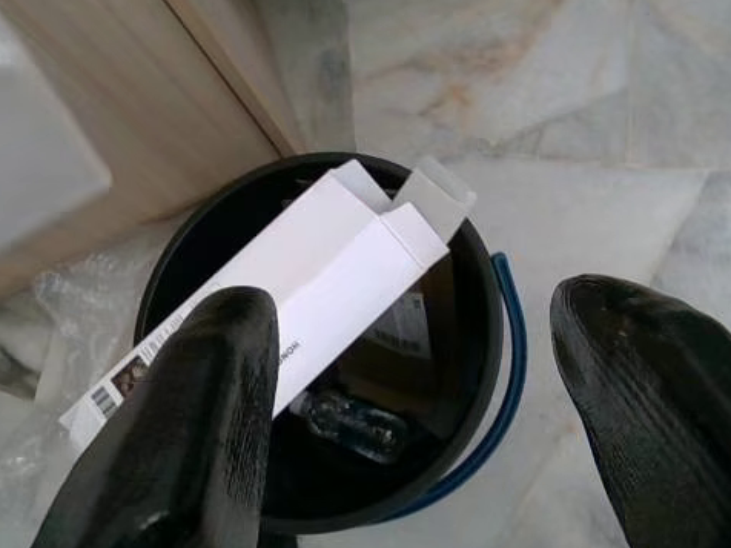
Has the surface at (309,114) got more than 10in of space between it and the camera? Yes
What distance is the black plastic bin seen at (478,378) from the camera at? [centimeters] 46.1cm
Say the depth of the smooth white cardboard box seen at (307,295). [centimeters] 45.9cm
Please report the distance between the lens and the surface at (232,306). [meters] 0.086m
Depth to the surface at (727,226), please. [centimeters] 69.3cm
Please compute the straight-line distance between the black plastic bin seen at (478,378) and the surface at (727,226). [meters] 0.411m
